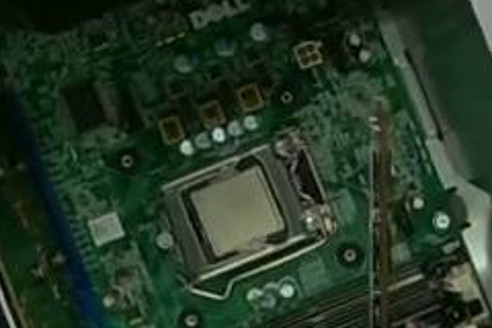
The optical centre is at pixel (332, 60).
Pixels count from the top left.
Prompt: Tell me the x, y and z of the CPU socket as seen from the camera, in centimeters, with x right, y down, z forward.
Response: -4.2, 6.5, 35.3

